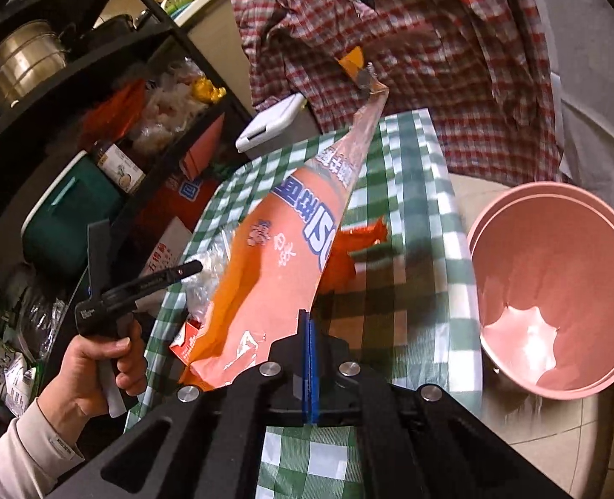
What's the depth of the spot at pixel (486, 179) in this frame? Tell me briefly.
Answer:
Roughly 58.2cm.
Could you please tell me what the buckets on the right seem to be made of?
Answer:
They seem to be made of plastic.
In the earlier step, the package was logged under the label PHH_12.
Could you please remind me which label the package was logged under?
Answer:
The package was logged under the label PHH_12.
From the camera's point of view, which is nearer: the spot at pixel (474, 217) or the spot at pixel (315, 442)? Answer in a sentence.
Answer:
The spot at pixel (315, 442) is the nearer one.
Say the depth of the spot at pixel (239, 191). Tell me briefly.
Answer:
Depth: 52.5cm.
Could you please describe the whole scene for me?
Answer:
A black gripper reaches in from the bottom of the view towards a table with a green and white checked cover, where a large orange and pink plastic package is held up. A hand on the left holds a black device, and dark shelves filled with pots, bags and boxes stand behind it. On the right there are pink buckets on a tiled floor, and a red plaid fabric hangs at the top.
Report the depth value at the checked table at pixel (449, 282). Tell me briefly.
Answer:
Roughly 19.3cm.
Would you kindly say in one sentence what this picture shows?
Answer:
It shows a cluttered indoor space where a black gripper is at work near an orange and pink package over a checked table, with a person's hand holding a black device at the left.
